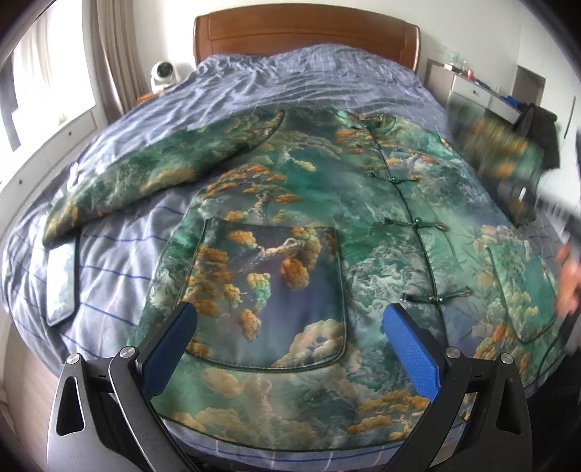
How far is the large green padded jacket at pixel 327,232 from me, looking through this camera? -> about 23.5 centimetres
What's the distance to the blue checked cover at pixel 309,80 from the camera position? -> about 93.3 centimetres
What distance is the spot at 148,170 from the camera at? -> about 30.0 centimetres
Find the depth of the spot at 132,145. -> about 44.0 centimetres
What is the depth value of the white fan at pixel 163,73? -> about 137.3 centimetres
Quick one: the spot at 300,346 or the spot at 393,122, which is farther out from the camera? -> the spot at 393,122
